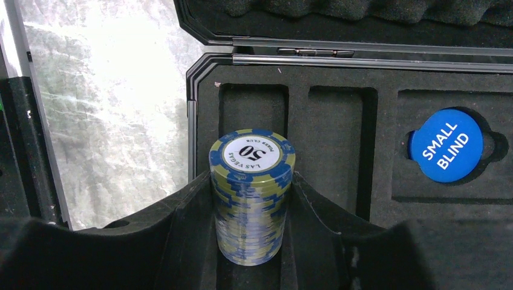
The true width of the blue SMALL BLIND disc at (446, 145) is 4.7 cm.
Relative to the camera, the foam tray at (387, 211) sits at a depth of 15.7 cm.
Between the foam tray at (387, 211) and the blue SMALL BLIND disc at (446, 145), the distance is 6.2 cm.
